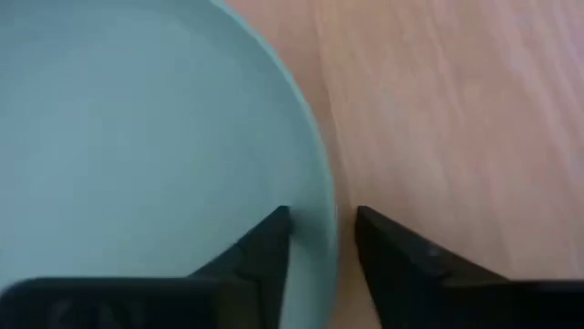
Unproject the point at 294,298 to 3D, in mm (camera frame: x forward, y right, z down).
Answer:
(103, 0, 46)

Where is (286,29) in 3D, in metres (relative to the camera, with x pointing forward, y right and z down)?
(0.122, -0.003, -0.057)

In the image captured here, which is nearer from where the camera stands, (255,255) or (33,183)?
(255,255)

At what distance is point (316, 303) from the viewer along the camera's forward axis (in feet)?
0.331

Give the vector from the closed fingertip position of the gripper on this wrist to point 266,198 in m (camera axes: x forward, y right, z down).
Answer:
(0.002, -0.020, -0.007)

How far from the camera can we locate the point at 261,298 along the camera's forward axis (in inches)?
2.25

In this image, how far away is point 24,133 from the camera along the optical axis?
13.1 centimetres

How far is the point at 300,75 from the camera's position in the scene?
117 millimetres

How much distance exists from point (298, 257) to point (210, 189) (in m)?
0.043

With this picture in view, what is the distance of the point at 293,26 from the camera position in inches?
4.78

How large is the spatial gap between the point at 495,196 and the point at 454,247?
2.1cm

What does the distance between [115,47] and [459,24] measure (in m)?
0.137

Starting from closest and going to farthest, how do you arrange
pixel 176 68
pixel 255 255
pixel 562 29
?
1. pixel 255 255
2. pixel 562 29
3. pixel 176 68

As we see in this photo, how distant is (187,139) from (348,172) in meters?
0.065

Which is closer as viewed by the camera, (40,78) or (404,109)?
(404,109)

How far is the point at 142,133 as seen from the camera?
0.123m

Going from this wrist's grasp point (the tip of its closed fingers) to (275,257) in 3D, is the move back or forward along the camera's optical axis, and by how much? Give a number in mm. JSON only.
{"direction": "back", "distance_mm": 39}

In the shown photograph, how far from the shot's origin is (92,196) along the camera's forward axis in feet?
0.413

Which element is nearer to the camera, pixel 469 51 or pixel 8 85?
pixel 469 51

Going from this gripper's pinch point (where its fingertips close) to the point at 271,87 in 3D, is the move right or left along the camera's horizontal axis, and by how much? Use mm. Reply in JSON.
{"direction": "left", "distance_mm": 19}

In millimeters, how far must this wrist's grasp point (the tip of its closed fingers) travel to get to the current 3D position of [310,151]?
25

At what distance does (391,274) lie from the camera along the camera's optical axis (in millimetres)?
76

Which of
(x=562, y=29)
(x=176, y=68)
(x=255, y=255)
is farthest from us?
(x=176, y=68)

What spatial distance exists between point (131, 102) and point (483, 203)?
0.139 meters

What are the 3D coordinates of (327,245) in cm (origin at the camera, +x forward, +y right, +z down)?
(10.1, 1.2, 2.7)

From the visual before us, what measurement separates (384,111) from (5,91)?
16.6cm

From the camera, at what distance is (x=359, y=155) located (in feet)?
0.349
